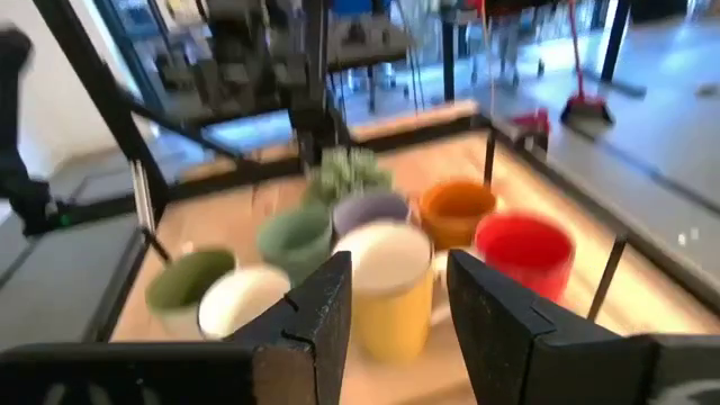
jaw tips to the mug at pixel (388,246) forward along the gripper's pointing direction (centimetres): 21.7
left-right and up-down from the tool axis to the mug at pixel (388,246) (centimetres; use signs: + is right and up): [1.0, -10.5]
